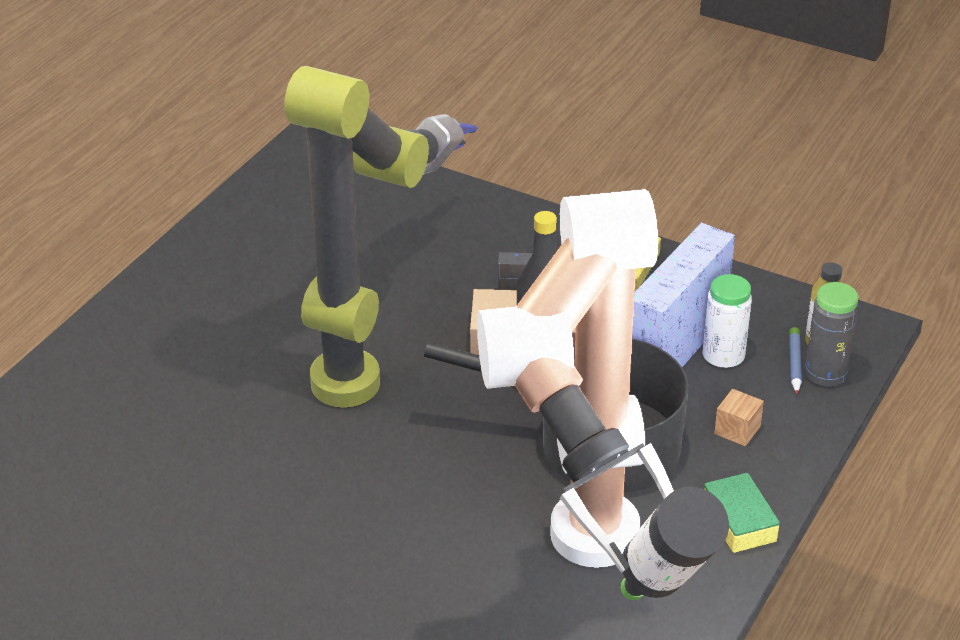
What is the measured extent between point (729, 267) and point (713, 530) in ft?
2.912

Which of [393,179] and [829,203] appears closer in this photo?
[393,179]

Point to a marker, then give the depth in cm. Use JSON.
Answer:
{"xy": [795, 358], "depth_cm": 268.5}

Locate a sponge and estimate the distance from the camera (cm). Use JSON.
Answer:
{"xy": [745, 512], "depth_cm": 241.5}

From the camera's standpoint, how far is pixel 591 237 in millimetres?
2073

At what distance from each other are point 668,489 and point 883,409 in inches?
80.62

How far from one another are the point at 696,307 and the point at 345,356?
515mm

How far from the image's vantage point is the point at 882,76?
5.024 m

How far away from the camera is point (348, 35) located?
5.206 metres

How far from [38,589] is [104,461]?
0.242 m

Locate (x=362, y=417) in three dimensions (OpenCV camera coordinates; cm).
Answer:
(-16.9, 14.0, 261.6)

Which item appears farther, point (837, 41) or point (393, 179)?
point (837, 41)

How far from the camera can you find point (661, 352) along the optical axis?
8.368ft

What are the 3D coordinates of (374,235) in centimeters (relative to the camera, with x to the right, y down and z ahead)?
(-17.1, -13.7, 294.8)

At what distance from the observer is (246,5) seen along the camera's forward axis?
17.517ft

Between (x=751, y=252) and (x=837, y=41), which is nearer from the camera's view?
(x=751, y=252)

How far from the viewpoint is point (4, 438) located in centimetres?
258.6

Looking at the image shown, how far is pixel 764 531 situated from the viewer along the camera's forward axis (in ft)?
7.877

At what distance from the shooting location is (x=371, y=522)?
2.456 meters
